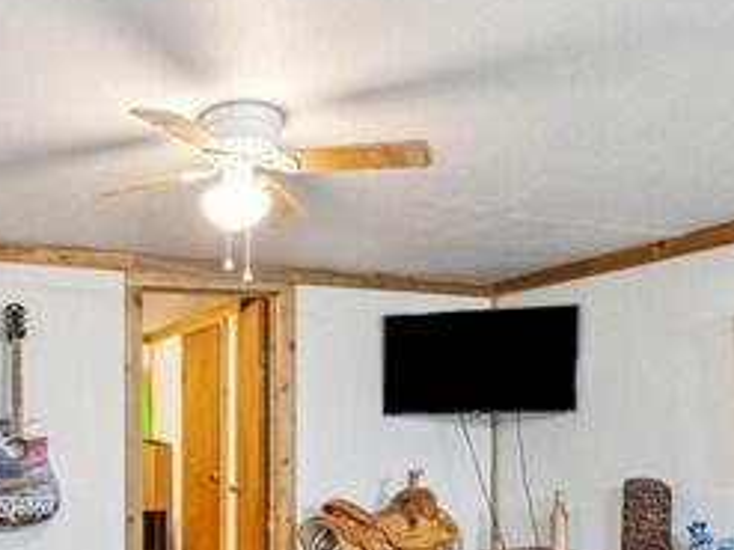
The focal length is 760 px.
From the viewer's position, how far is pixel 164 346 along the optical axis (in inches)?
286

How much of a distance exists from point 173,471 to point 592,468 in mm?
3824

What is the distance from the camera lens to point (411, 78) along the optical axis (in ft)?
7.31

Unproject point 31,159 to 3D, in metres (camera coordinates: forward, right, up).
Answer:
(2.48, -1.14, 0.41)

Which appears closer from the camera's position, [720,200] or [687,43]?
[687,43]

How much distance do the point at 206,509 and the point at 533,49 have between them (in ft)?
14.9

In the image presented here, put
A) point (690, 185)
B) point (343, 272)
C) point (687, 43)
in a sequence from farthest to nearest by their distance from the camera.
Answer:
point (343, 272) > point (690, 185) > point (687, 43)

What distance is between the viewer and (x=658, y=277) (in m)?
4.46

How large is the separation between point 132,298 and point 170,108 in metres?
1.92

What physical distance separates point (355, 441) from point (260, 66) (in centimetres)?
299

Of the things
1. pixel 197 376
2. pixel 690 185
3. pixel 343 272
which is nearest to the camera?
pixel 690 185

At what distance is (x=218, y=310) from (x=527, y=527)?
2444mm

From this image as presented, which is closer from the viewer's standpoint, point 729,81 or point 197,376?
point 729,81

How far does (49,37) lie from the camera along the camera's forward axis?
1.77 m

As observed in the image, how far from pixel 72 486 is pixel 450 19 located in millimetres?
2785

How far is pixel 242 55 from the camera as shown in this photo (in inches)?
77.4

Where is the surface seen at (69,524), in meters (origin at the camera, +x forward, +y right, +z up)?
(3.51, -1.49, -1.25)

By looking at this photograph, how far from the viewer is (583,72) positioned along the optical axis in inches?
92.0

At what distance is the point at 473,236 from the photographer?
4046 millimetres

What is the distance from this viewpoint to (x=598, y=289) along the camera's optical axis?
15.6ft

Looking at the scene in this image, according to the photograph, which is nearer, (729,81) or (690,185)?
(729,81)

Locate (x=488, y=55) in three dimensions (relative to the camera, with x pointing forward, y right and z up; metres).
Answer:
(2.17, 0.25, 0.52)

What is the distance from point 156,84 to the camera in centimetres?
206
